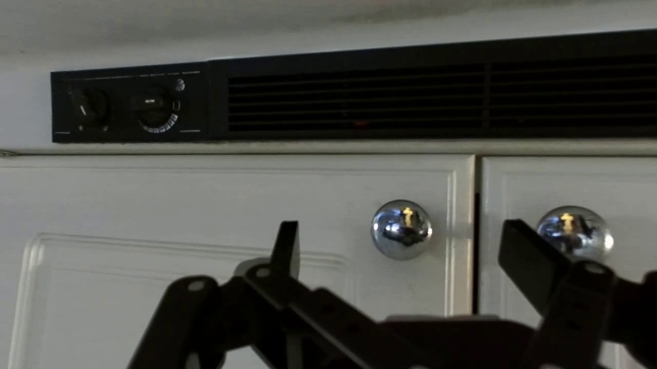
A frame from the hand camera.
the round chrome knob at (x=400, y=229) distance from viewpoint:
19.7 centimeters
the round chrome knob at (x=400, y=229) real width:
3.1 centimeters
